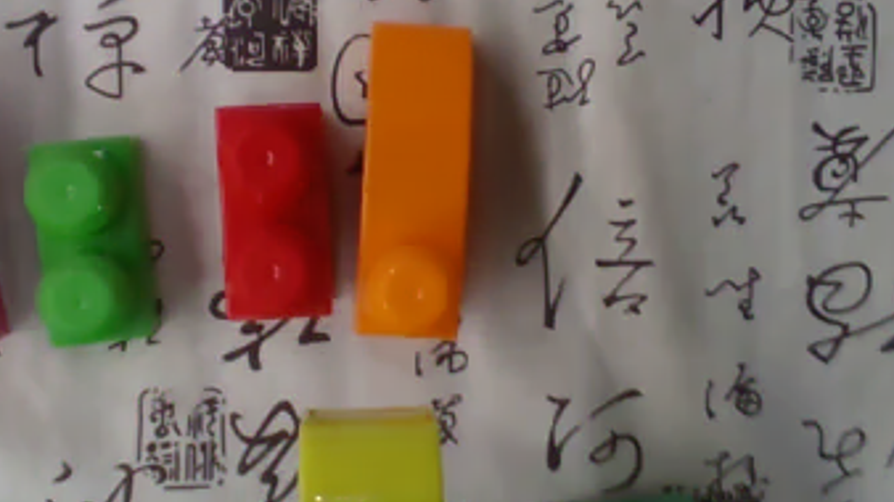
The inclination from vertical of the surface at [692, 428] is 90°.
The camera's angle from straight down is 7°.
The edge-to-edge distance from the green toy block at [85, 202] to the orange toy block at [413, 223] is 6.5 centimeters.
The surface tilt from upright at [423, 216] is 77°.
